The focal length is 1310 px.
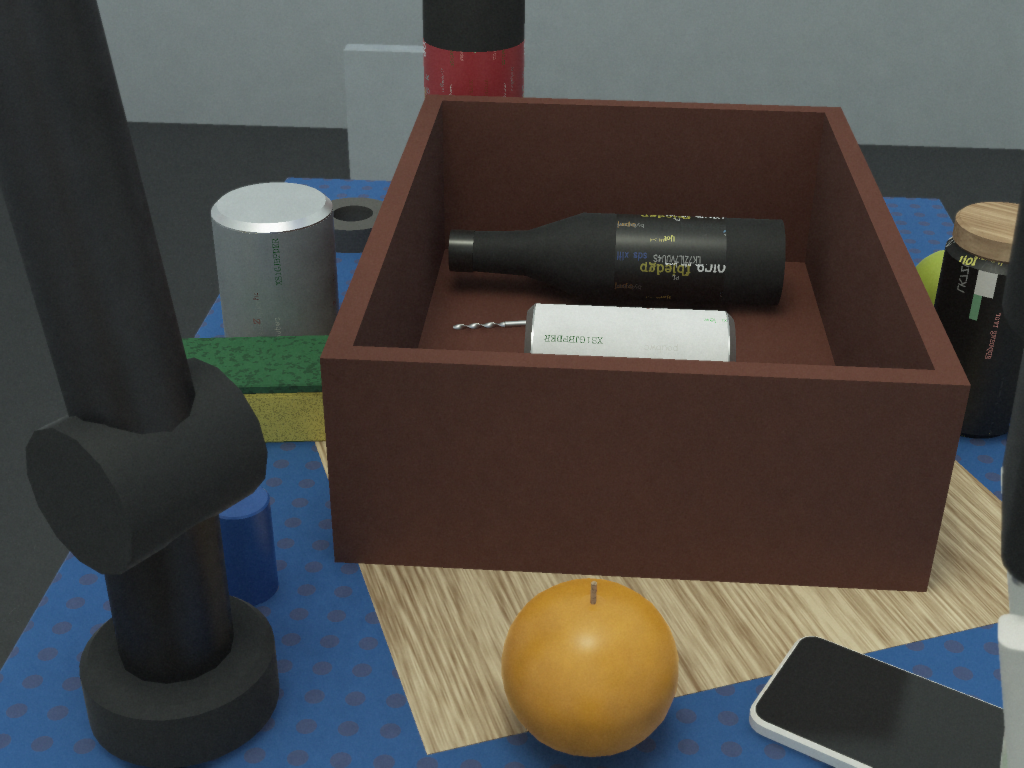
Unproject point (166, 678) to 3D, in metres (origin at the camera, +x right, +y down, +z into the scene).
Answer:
(-0.144, 0.122, 0.545)

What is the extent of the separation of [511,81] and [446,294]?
17.1 centimetres

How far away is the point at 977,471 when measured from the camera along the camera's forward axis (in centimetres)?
75.3

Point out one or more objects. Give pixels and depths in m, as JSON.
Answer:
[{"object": "cylinder", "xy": [250, 548], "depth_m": 0.626}, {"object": "jar", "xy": [981, 314], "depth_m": 0.740}]

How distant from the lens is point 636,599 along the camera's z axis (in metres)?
0.550

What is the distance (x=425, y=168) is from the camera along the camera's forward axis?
868 millimetres

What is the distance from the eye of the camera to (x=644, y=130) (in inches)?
37.31

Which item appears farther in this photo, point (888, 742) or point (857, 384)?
point (857, 384)

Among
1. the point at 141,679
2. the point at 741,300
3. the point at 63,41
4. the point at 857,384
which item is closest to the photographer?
the point at 63,41

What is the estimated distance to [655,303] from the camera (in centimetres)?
92.8

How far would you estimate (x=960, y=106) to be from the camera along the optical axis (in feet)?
12.913

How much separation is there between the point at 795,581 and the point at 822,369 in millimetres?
118

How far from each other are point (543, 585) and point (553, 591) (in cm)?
10.7

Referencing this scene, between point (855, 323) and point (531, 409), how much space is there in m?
0.269

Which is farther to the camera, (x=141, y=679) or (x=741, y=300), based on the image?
(x=741, y=300)

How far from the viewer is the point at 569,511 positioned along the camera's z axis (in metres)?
0.648

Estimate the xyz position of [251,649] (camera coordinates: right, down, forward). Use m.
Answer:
(-0.112, 0.115, 0.565)

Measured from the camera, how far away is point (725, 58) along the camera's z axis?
12.825 ft
